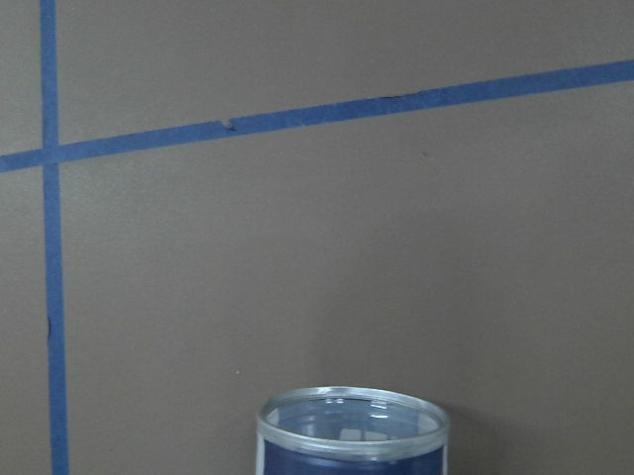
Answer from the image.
**Question:** At what distance from the camera does the spot at pixel (604, 109) appear (inches)? Tell me briefly.
**Answer:** Close to 8.6 in.

**Question:** Could you estimate how far the spot at pixel (481, 175) is from the camera (inches)? Tell me briefly.
**Answer:** I'd estimate 8.8 in.

**Question:** Find the distance between the spot at pixel (66, 230) and the camera. I need it in inches. Tell me briefly.
**Answer:** Roughly 10.0 in from the viewpoint.

**Question:** How far is the spot at pixel (386, 148) away from the spot at pixel (21, 459) (inches)? Tell me briefly.
**Answer:** The distance is about 10.0 in.

**Question:** how about the spot at pixel (386, 148), is it farther than 20 in from the camera
Write 1 for yes and 0 for no.
**Answer:** 0

**Question:** Quick one: depth of the spot at pixel (333, 102) (inches)? Tell me briefly.
**Answer:** Around 9.4 in.

**Question:** Please compute the straight-line distance between the spot at pixel (66, 230) and the spot at pixel (333, 102). I need it in inches. Tell me briefly.
**Answer:** Somewhere around 6.3 in.

